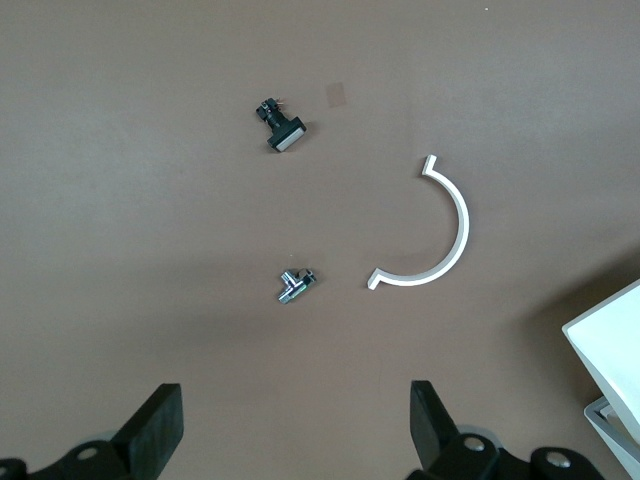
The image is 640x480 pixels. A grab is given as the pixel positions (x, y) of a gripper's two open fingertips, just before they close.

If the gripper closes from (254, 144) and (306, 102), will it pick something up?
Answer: Yes

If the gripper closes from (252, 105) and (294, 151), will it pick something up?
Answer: Yes

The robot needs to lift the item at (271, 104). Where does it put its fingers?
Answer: [[260, 141], [291, 111]]

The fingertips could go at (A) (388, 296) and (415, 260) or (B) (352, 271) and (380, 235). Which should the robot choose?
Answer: A

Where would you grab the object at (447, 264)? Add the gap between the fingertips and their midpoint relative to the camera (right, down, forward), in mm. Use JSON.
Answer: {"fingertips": [[445, 243], [466, 253]], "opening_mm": 31, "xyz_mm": [180, 6, 526]}

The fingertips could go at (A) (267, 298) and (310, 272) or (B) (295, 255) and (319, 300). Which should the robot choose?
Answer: B

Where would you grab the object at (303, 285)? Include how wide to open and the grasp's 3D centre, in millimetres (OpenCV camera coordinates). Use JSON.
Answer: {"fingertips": [[281, 265], [305, 297]], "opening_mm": 57, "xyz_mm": [-41, 52, 545]}

